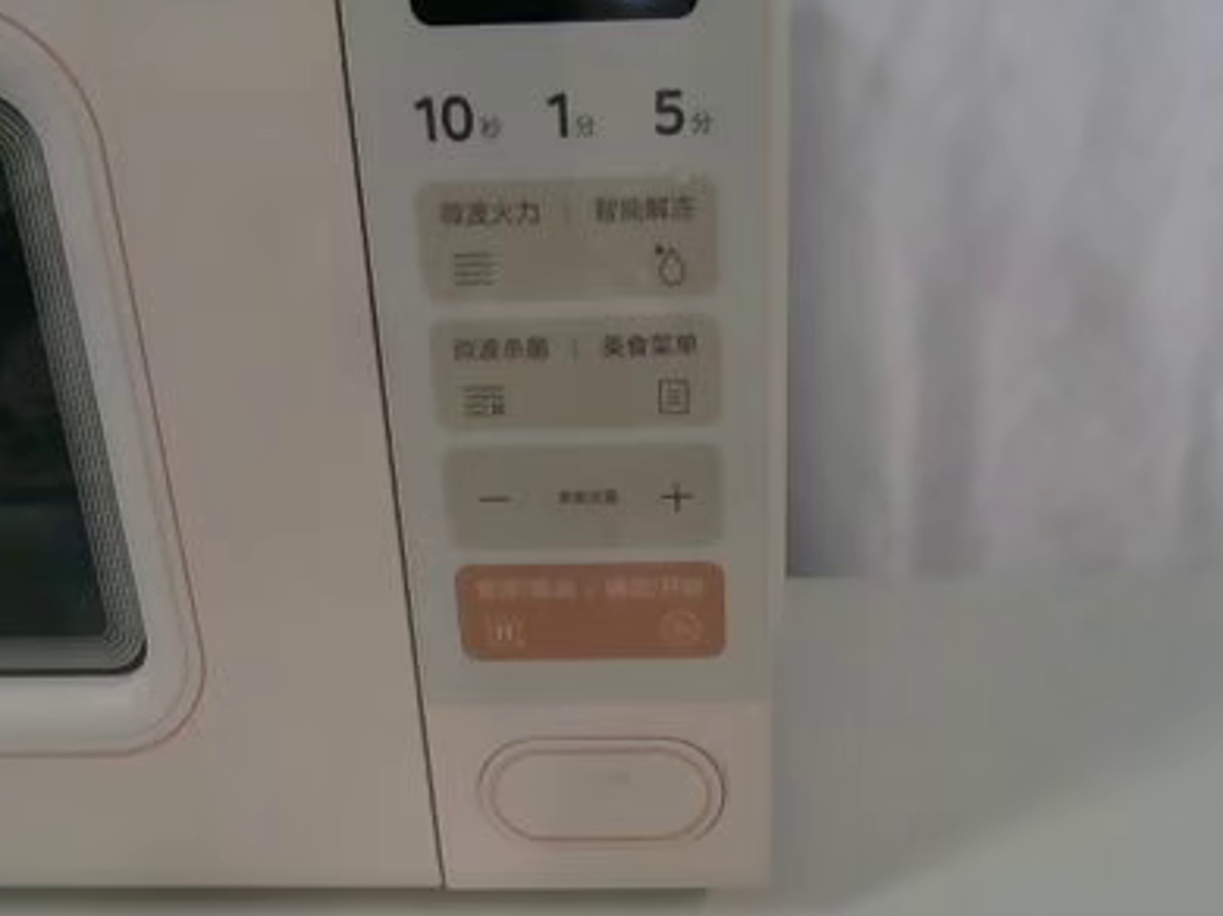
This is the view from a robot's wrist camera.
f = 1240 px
In the real world, the longest dimension of the pill-shaped button near (603,795) is about 58mm.
A grasp on the orange key near (591,616) requires a jaw opening of about 22mm.
Seen from the camera, the orange key near (591,616) lies at a depth of 275mm.
The distance from the camera to the pill-shaped button near (603,795) is 295mm.
